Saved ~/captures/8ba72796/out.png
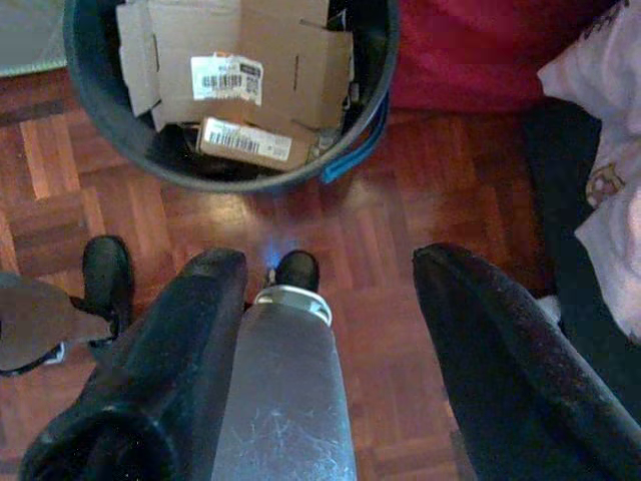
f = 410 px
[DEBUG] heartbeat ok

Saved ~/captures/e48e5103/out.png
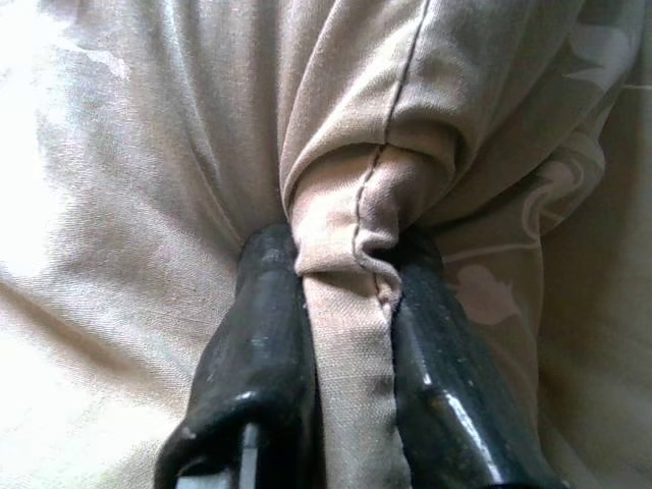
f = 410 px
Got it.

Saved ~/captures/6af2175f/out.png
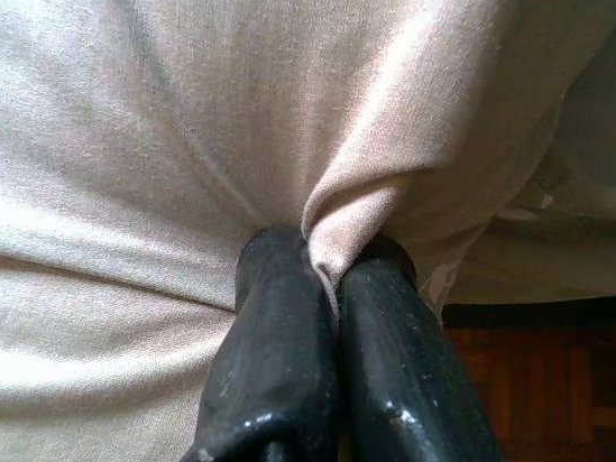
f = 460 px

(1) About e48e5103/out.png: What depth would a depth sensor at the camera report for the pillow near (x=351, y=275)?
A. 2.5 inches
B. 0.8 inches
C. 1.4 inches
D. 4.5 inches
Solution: A. 2.5 inches
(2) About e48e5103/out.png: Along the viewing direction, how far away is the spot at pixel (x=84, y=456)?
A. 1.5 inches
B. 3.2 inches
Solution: B. 3.2 inches
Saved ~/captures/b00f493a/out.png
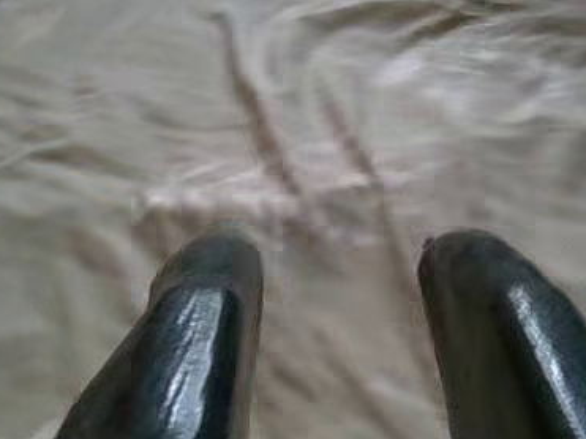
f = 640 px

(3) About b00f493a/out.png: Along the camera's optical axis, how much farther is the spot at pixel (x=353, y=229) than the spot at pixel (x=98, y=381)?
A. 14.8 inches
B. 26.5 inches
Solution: A. 14.8 inches
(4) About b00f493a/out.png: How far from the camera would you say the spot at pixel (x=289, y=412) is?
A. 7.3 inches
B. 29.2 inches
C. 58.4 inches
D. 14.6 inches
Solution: D. 14.6 inches
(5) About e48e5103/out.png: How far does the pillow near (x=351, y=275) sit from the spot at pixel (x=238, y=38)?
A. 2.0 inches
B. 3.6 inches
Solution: A. 2.0 inches
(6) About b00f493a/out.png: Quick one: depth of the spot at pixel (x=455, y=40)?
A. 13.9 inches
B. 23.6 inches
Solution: B. 23.6 inches
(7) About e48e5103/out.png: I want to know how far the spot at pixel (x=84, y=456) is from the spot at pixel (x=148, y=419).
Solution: 0.5 inches.
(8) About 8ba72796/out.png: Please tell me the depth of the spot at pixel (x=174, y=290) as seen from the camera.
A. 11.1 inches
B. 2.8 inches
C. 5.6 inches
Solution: B. 2.8 inches
